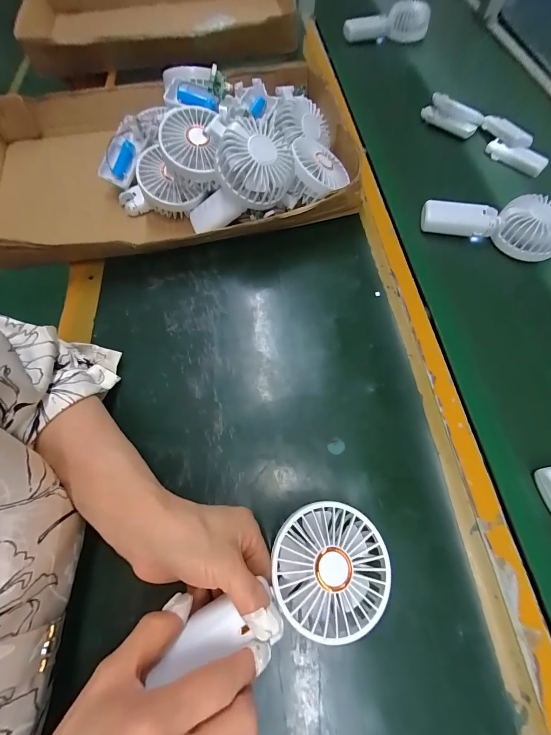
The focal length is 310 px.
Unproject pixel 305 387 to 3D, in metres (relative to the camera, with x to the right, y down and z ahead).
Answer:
(0.033, 0.021, 0.326)

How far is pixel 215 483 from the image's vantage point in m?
0.293

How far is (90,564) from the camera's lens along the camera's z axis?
0.275 metres

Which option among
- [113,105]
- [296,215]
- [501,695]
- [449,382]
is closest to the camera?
[501,695]

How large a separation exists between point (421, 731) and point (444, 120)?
81.0cm

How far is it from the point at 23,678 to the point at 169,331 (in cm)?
28.3

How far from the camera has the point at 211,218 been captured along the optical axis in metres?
0.410

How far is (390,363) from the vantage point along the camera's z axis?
0.338m

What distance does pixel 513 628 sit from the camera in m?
0.237

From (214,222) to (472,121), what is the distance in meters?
0.520

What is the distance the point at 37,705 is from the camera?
0.191m

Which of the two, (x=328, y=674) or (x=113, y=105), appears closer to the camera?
(x=328, y=674)

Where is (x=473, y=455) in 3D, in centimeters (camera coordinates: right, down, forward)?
(19.1, 8.5, 29.4)

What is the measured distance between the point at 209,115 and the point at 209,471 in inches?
16.00

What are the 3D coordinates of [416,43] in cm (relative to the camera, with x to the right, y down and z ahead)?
(33.2, -76.1, 70.8)

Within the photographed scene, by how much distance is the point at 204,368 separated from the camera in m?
0.337

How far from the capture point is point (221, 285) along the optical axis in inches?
15.31

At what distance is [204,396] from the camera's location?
0.325 m

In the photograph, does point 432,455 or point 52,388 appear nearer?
point 52,388

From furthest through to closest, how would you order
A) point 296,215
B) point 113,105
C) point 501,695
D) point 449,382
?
point 113,105
point 296,215
point 449,382
point 501,695

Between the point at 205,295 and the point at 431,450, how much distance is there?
0.989 feet

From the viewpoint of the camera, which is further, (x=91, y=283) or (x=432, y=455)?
(x=91, y=283)

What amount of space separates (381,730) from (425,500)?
0.530 feet
